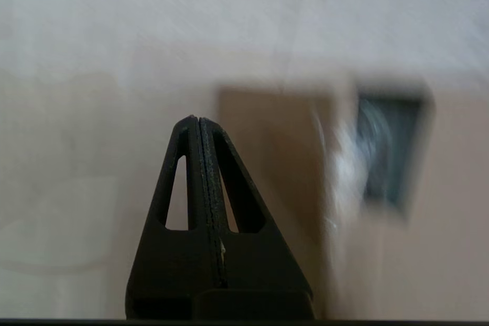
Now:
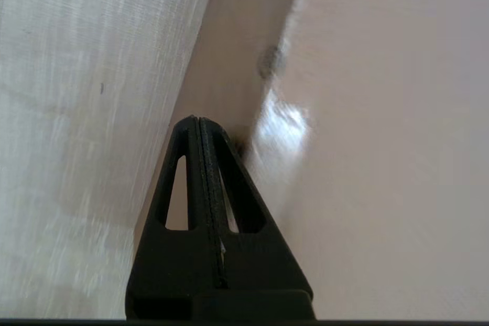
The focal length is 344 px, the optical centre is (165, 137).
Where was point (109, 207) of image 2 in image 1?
[111, 300]
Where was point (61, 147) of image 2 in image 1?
[40, 226]
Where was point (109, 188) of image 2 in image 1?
[108, 273]
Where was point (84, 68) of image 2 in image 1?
[58, 121]
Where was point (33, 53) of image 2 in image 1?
out of view
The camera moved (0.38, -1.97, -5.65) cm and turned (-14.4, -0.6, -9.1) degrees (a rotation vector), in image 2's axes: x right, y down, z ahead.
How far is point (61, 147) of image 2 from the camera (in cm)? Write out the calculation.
Same point in image 1: (40, 226)
Lens distortion: small
Without the rotation = (40, 226) rotated by (14.4, 0.6, 9.1) degrees = (42, 118)
Shift in y = 118 - 147 = -29 px
Pixels from centre = 118 - 137 = -19 px
Depth = (focal length × move down - pixels from centre × move ahead) / shift = (344 × (-1.97) - (-19) × (-5.65)) / (-29) = (-677.68 - 107.35) / (-29) = -785.03 / (-29) = 27.1 cm
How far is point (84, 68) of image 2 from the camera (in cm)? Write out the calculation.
Same point in image 1: (58, 121)
Lens distortion: small
Without the rotation = (58, 121) rotated by (14.4, 0.6, 9.1) degrees = (68, 14)
Shift in y = 14 - 68 = -54 px
Pixels from centre = 14 - 137 = -123 px
Depth = (focal length × move down - pixels from centre × move ahead) / shift = (344 × (-1.97) - (-123) × (-5.65)) / (-54) = (-677.68 - 694.95) / (-54) = -1372.63 / (-54) = 25.4 cm
